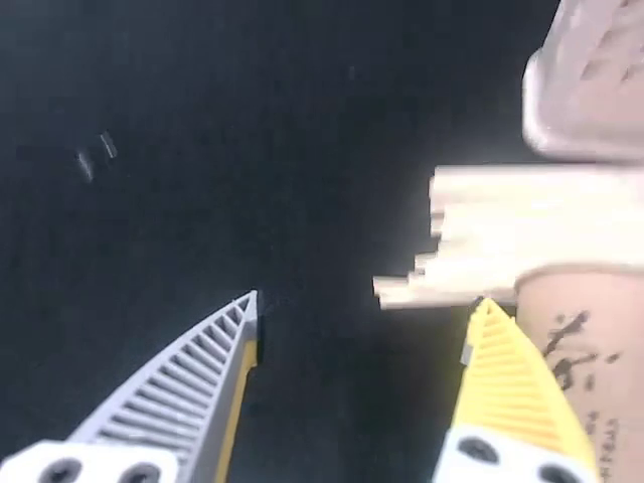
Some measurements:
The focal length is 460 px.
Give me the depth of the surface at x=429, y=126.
Around 26 cm.
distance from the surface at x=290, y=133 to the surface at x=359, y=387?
Around 15 cm.
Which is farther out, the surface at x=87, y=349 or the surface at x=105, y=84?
The surface at x=105, y=84.
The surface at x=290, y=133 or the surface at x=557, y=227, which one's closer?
The surface at x=557, y=227.
